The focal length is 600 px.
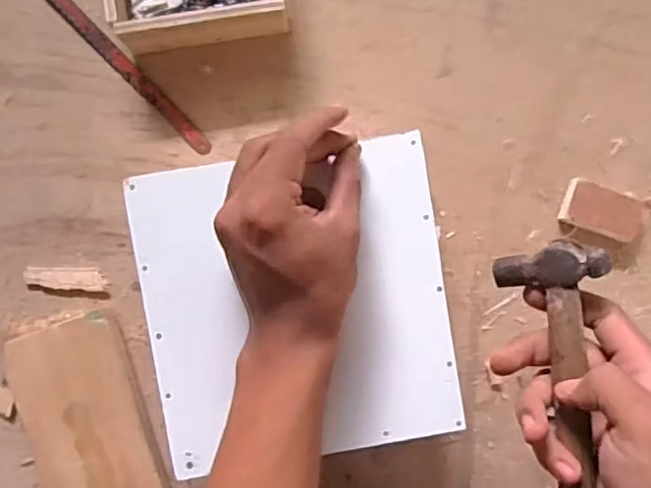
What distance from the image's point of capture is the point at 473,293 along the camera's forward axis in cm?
45.8

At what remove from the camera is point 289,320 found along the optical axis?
1.087ft

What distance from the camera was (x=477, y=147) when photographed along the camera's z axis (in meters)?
0.458

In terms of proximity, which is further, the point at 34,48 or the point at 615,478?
the point at 34,48

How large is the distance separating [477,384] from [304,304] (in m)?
0.192

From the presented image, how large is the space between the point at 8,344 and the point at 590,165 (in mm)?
457

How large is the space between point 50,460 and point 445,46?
43.0 centimetres

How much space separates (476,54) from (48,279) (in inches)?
14.49

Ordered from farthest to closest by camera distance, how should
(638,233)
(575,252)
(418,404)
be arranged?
1. (638,233)
2. (418,404)
3. (575,252)

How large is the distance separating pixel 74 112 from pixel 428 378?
1.086 ft

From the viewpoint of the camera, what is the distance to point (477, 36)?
0.457 m

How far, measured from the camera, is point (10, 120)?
1.511 ft

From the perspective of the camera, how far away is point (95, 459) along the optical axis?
44.1 cm

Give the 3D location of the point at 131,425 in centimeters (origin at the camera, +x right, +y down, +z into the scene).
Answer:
(-14.3, 13.3, 43.7)

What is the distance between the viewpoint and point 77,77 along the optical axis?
46.2 cm

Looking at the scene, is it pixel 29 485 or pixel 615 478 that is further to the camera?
pixel 29 485

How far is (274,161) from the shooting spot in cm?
31.7

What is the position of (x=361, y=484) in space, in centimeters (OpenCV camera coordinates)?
(2.8, 18.5, 46.3)

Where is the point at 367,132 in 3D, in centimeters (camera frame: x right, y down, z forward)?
(3.2, -8.6, 45.9)

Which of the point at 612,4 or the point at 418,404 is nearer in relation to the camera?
the point at 418,404

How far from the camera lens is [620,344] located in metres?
0.334

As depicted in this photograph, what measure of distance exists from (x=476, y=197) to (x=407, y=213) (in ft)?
0.313

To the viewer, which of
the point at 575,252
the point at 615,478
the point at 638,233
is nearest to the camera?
the point at 615,478
